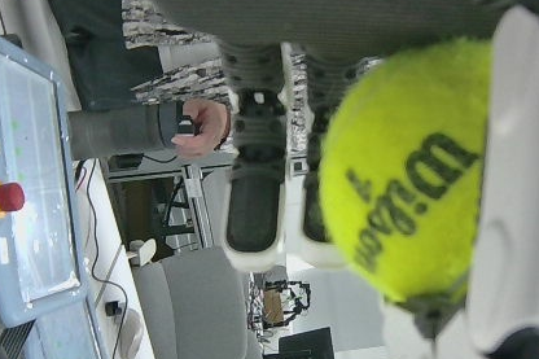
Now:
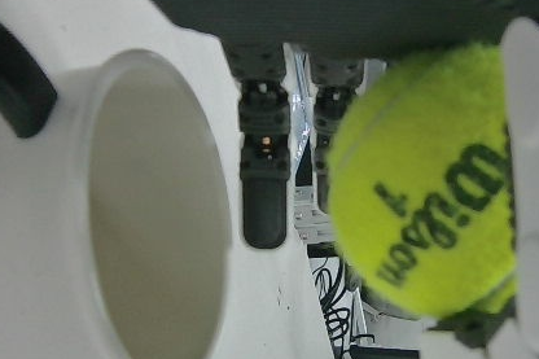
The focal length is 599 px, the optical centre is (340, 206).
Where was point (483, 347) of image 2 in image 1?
on the gripper
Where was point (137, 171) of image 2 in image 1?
out of view
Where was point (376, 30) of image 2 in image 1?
on the gripper
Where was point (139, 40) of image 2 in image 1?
out of view
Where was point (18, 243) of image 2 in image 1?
out of view
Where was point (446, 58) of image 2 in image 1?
moved
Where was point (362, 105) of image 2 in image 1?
moved
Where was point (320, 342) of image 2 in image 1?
out of view
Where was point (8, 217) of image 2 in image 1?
out of view
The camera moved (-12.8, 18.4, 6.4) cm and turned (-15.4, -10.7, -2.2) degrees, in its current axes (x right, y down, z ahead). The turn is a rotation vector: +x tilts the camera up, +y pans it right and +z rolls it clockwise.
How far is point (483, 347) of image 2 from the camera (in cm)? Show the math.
Same point in image 1: it moves with the camera, so can't triangulate
Estimated depth ~ 10.1 cm
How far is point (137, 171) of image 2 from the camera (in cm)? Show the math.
Same point in image 1: out of view, so can't triangulate
Estimated depth ~ 20.4 cm
